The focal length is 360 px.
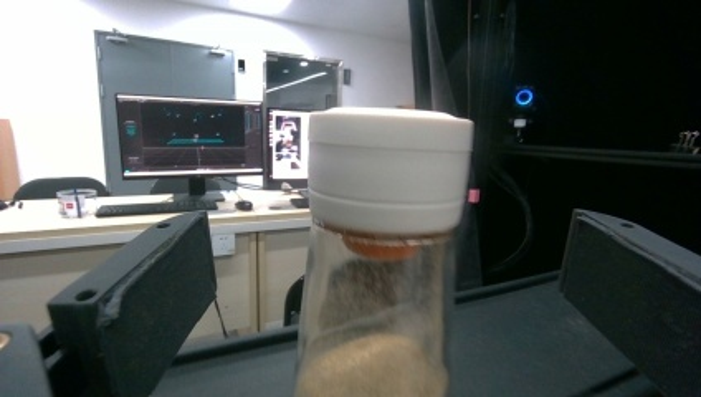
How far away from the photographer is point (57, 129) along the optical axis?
2916 mm

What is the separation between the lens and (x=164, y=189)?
195.1 centimetres

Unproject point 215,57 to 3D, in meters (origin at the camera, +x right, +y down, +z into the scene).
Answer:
(-1.246, -1.315, 3.318)

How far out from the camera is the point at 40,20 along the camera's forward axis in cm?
276.9

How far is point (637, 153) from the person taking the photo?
104.3 cm

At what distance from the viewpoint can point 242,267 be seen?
4.717ft

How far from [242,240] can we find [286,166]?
0.494 metres

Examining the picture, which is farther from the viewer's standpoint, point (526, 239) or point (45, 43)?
point (45, 43)

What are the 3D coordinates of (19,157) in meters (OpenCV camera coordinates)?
(-2.637, -0.326, 2.841)

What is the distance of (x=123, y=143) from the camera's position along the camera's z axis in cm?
147.0

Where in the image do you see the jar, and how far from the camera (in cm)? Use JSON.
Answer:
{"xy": [389, 166], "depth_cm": 11.5}

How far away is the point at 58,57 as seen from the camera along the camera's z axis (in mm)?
2852

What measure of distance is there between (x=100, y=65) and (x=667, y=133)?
366.7 centimetres

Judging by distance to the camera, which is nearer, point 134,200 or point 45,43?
point 134,200

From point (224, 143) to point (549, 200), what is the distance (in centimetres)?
141.8

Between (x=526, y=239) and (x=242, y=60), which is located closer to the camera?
(x=526, y=239)

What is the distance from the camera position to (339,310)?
0.123 metres

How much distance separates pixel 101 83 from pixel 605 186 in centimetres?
355.3
